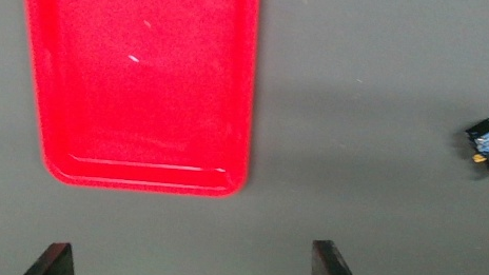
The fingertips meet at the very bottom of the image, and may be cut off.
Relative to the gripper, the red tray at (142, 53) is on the left.
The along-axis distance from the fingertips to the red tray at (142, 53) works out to 35 centimetres.
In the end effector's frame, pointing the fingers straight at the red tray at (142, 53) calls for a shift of 9 centimetres left and 11 centimetres up.
